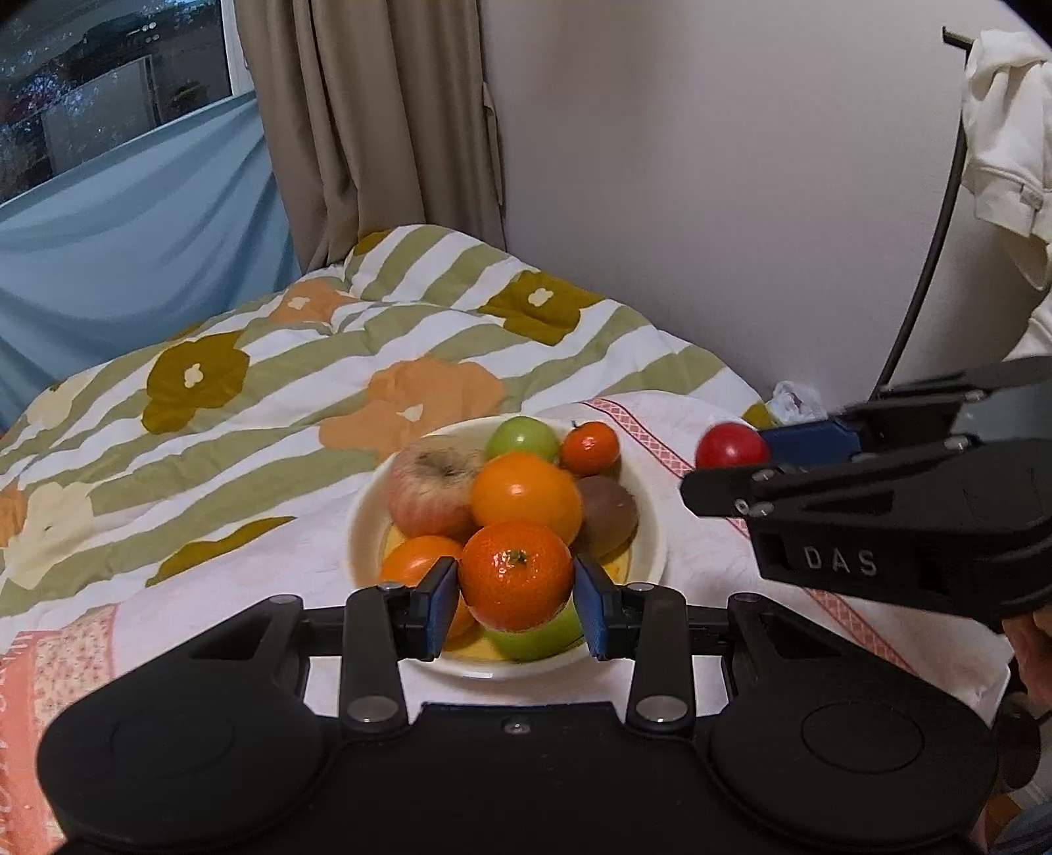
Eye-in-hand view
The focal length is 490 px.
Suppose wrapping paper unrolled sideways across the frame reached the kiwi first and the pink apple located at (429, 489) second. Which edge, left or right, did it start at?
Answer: right
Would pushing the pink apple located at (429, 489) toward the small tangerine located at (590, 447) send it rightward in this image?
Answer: yes
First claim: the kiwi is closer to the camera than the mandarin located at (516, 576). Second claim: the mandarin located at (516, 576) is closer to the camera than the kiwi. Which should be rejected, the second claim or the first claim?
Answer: the first claim
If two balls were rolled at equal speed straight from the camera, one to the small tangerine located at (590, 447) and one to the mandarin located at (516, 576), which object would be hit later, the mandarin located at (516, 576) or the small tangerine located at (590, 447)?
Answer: the small tangerine
